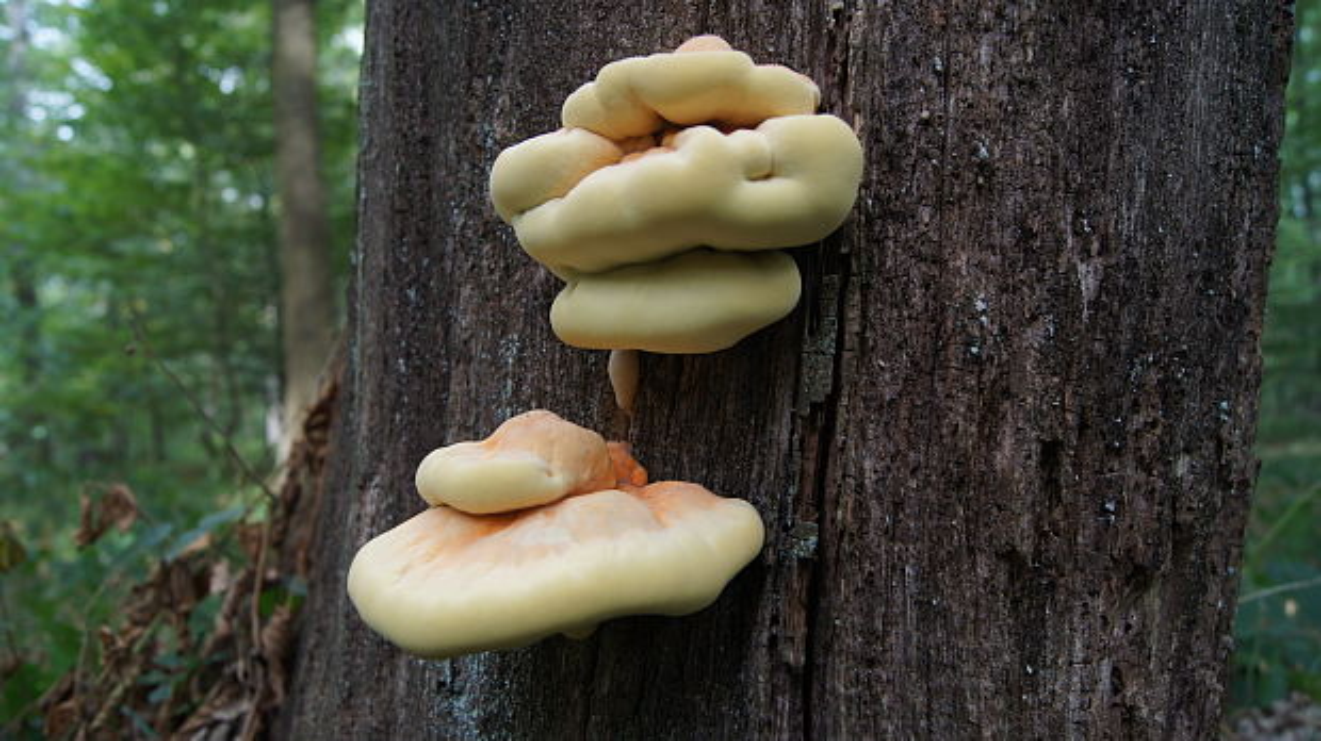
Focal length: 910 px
* **depth to the fungus cap at [548, 567]:** 344 mm.
* **camera depth of the upper fungus cluster at [678, 199]:** 348 mm.
* **the surface at [893, 58] range from camera:** 421 mm.
* **the surface at [912, 446] z distance from camera:** 414 mm.
* **the surface at [814, 41] range from camera:** 434 mm.
* **the surface at [744, 486] z distance from camera:** 439 mm.
* **true distance the upper fungus cluster at [678, 199] to the fungus cap at [548, 567]:** 148 mm.
* **real distance the surface at [893, 58] to the surface at [814, 41]:** 39 mm.
